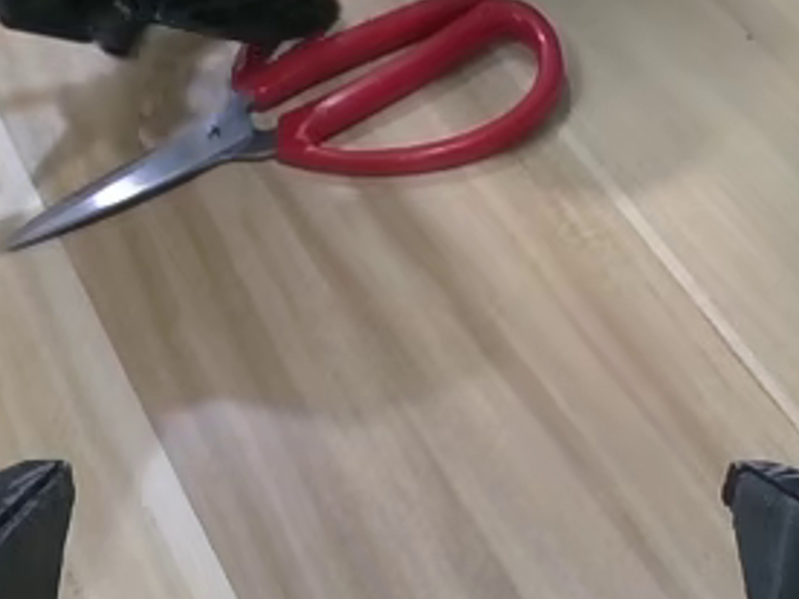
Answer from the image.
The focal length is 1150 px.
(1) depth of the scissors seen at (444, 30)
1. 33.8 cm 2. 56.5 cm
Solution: 1. 33.8 cm
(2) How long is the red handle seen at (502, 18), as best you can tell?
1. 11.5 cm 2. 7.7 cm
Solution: 2. 7.7 cm
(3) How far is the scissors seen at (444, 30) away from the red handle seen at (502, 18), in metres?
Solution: 0.017 m
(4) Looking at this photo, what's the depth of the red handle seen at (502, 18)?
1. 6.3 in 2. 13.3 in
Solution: 2. 13.3 in
